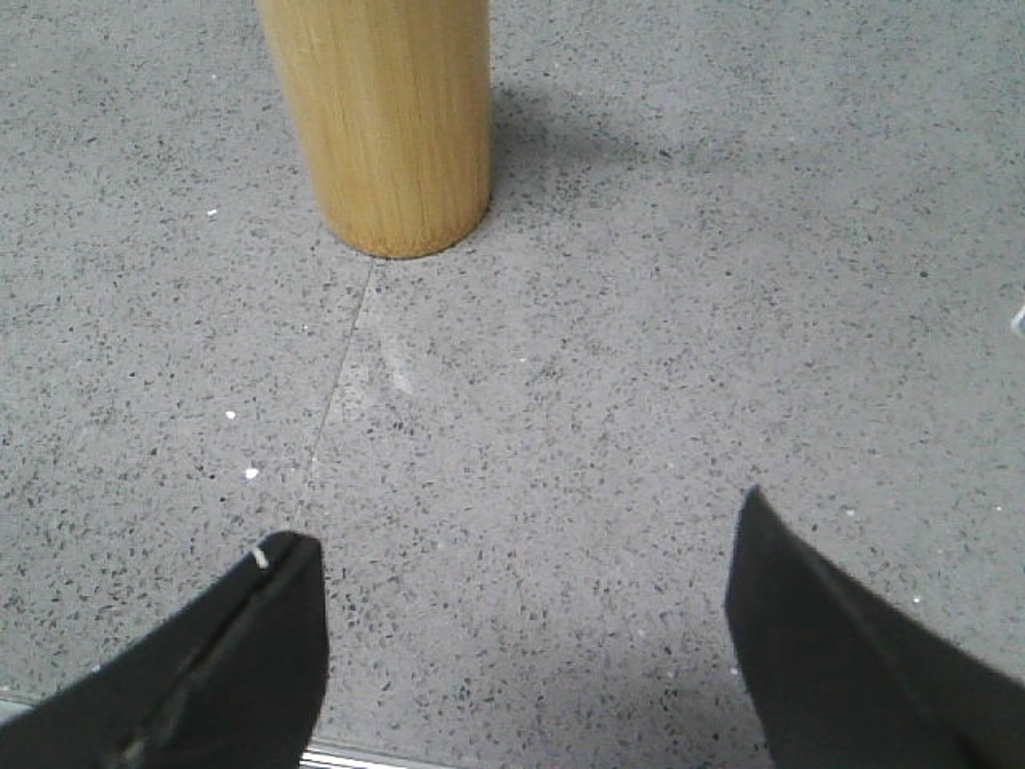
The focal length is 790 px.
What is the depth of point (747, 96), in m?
0.401
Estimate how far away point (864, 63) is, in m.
0.413
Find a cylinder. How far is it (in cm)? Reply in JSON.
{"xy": [386, 79], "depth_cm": 26.6}
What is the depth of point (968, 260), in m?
0.346
